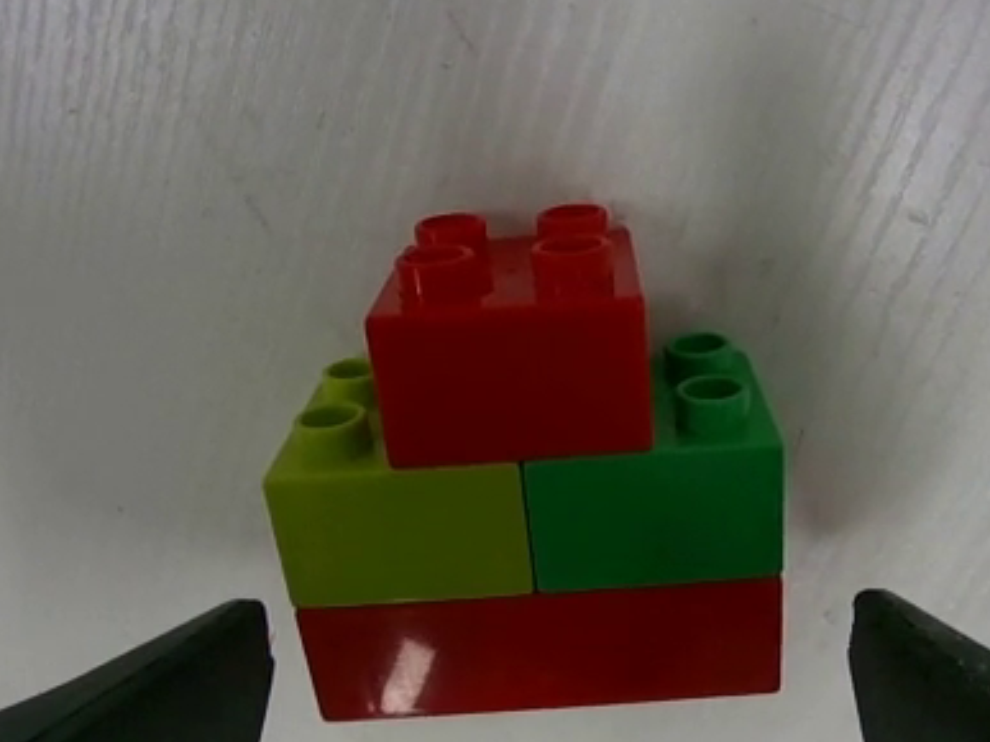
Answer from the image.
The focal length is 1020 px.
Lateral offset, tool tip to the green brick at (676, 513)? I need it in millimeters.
The TCP must translate sideways to align with the green brick at (676, 513), by 15 millimeters right.

